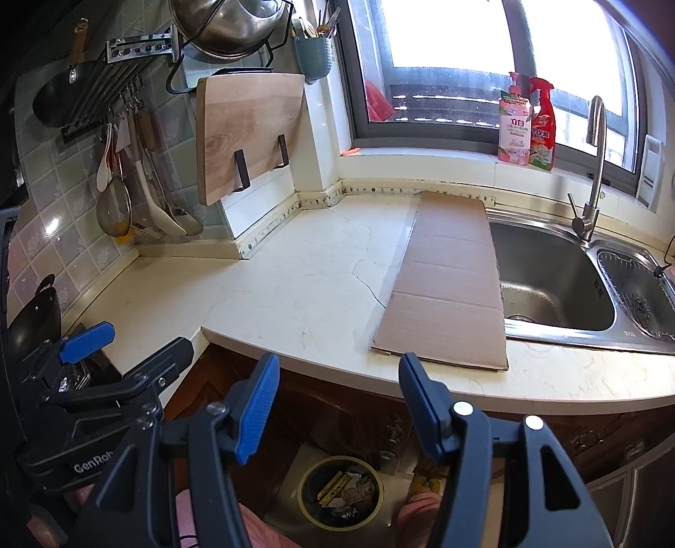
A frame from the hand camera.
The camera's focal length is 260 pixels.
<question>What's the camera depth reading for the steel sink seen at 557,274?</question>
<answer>roughly 49.1 centimeters</answer>
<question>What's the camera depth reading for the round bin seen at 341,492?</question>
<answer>roughly 66.0 centimeters</answer>
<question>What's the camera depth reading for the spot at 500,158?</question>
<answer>roughly 53.2 centimeters</answer>
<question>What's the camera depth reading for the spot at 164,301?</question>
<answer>roughly 44.8 centimeters</answer>
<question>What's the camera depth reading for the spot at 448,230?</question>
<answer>roughly 47.0 centimeters</answer>
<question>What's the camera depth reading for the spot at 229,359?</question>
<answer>roughly 45.3 centimeters</answer>
